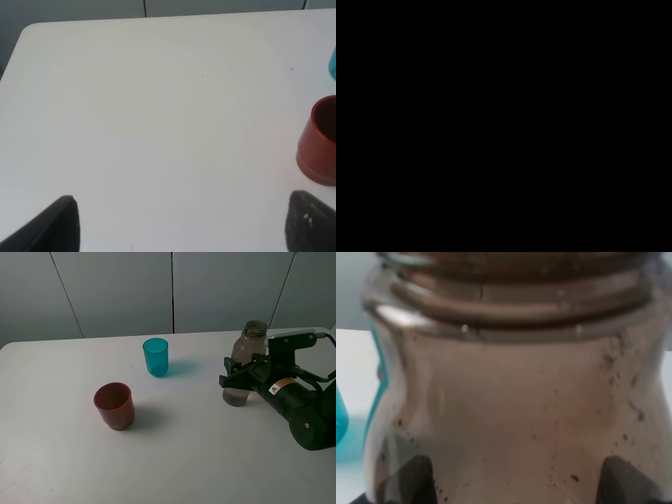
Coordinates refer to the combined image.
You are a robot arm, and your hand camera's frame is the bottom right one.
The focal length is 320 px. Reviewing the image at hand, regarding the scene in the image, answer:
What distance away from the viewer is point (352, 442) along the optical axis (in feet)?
0.912

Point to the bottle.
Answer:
[514,399]

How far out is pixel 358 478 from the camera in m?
0.248

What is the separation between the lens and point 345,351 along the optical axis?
0.392m
